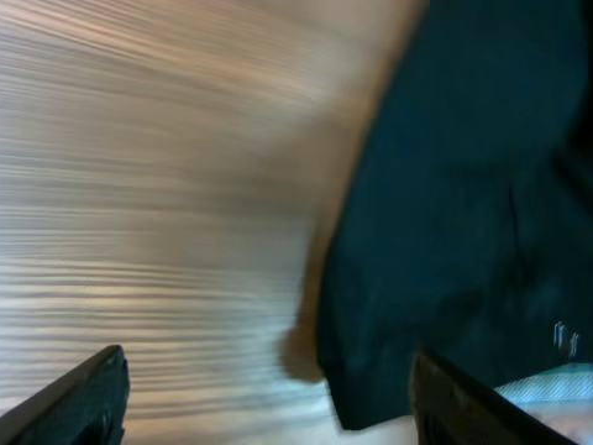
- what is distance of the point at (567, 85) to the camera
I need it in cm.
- 36.1 cm.
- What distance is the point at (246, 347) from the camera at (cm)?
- 30.4 cm.
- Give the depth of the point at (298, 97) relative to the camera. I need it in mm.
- 276 mm.
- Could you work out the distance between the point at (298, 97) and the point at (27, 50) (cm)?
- 16.0 cm.
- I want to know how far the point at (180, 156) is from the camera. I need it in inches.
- 9.6 in.
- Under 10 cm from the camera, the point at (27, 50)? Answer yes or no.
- No.
